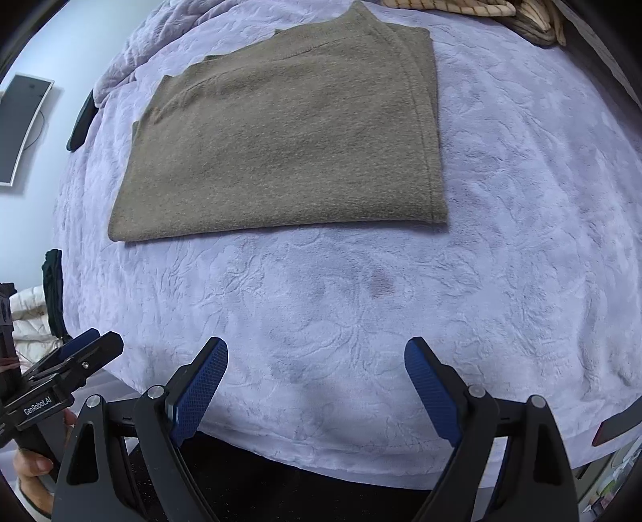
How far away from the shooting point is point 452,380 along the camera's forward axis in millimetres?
75

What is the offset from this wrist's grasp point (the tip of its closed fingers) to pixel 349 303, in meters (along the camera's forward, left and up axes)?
(0.049, -0.024, 0.014)

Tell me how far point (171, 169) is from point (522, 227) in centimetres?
36.0

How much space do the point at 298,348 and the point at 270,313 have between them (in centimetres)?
3.7

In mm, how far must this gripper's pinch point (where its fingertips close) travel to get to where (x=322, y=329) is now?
55

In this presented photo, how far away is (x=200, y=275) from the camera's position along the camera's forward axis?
8.99 inches

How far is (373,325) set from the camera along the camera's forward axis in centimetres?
17.1

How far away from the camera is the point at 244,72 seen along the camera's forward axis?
20.1 centimetres

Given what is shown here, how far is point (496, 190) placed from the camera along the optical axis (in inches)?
5.68

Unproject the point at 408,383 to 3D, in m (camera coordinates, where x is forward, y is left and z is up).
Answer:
(0.161, -0.069, -0.082)

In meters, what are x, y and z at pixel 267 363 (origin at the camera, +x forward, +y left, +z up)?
(0.194, 0.040, -0.075)

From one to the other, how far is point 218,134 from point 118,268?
267 mm

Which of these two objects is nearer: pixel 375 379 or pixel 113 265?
pixel 375 379

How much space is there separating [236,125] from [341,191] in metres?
0.139

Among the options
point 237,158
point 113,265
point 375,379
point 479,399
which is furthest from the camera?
point 113,265

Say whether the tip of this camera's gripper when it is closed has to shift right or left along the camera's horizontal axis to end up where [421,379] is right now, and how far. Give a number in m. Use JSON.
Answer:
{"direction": "right", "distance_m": 0.044}

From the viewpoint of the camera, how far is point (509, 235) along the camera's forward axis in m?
0.139

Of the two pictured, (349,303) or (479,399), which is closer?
(479,399)

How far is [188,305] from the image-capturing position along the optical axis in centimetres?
23.2

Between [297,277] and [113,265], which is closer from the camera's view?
[297,277]

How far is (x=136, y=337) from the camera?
10.50 inches

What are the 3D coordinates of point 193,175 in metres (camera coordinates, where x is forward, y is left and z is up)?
(0.235, 0.135, 0.108)

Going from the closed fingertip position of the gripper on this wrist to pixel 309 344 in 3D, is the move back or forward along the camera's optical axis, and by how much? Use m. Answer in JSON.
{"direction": "forward", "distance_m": 0.057}

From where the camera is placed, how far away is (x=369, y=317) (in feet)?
0.566

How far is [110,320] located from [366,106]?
1.555ft

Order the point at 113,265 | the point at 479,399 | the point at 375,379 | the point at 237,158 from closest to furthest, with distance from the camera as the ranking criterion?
the point at 479,399 < the point at 375,379 < the point at 237,158 < the point at 113,265

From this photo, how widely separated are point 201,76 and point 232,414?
42.3 centimetres
